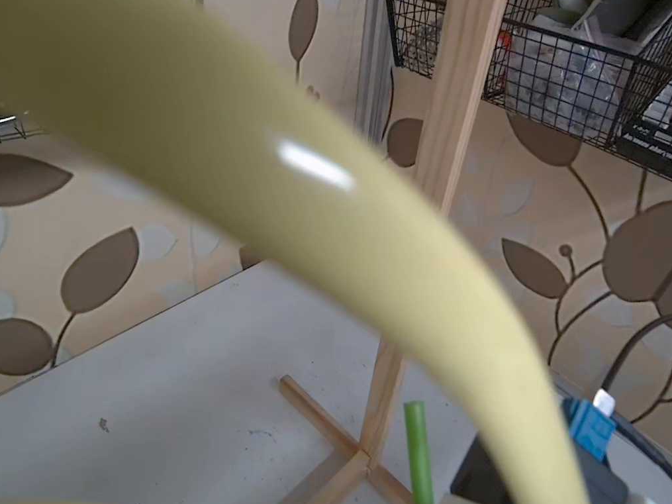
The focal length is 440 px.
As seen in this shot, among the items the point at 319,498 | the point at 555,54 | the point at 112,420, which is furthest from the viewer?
the point at 112,420

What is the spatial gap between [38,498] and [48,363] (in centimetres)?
17.0

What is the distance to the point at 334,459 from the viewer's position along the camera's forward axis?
1.533ft

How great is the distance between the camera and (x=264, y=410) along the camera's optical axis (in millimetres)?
508

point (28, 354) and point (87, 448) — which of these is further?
point (28, 354)

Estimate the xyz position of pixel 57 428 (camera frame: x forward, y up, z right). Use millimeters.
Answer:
(475, -179, -298)

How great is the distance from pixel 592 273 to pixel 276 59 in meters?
0.49

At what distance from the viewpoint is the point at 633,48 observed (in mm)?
349

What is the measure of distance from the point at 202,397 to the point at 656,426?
595 millimetres

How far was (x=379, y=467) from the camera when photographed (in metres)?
0.44

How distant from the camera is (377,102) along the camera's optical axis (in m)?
0.72

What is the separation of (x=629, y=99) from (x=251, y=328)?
1.566ft

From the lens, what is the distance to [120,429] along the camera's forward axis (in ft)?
1.57

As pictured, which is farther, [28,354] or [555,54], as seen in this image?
[28,354]

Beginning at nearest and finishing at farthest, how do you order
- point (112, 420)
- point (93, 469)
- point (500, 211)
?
point (93, 469) → point (112, 420) → point (500, 211)

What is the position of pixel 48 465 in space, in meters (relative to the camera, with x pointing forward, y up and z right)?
(0.444, -0.203, -0.289)

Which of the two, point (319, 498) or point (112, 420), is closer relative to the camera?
point (319, 498)

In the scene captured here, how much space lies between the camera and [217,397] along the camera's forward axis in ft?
1.70

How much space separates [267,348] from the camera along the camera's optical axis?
57.9 centimetres

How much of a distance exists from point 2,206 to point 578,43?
20.72 inches

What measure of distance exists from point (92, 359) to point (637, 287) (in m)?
0.68

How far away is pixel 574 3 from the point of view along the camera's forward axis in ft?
1.40

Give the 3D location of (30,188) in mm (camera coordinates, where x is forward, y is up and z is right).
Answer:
(459, 56, -300)
